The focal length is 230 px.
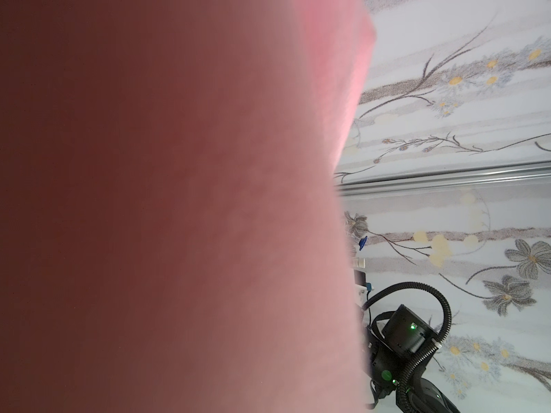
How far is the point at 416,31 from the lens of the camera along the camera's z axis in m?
0.350

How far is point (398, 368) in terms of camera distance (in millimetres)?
372

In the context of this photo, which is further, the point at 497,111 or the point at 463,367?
the point at 463,367

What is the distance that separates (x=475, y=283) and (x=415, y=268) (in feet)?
0.449

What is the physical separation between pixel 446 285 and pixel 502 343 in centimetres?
15.6

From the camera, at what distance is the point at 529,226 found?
62.6 centimetres

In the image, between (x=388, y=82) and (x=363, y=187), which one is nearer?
(x=388, y=82)

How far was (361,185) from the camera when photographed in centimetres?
82.2

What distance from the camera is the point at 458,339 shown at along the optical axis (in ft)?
2.071

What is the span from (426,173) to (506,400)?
55.6 cm

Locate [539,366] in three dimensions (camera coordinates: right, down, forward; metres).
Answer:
(0.610, 0.346, 0.559)

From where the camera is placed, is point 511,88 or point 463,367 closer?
point 511,88

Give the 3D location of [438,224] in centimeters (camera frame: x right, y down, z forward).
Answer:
(48.8, 5.1, 71.3)

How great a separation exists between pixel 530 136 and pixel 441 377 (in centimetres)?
59.7

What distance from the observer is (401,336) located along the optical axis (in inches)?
14.77

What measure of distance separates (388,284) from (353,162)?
1.214 ft

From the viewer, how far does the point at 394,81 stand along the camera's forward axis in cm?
43.7

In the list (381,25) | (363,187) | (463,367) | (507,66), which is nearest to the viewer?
(381,25)

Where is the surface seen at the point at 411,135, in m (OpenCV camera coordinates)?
(0.333, -0.165, 0.579)

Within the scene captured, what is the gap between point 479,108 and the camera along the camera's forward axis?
48.6 cm

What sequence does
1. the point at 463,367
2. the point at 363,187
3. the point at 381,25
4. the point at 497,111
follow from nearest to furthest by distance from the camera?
the point at 381,25
the point at 497,111
the point at 463,367
the point at 363,187

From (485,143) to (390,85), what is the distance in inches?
13.25

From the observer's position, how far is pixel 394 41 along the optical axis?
364 millimetres
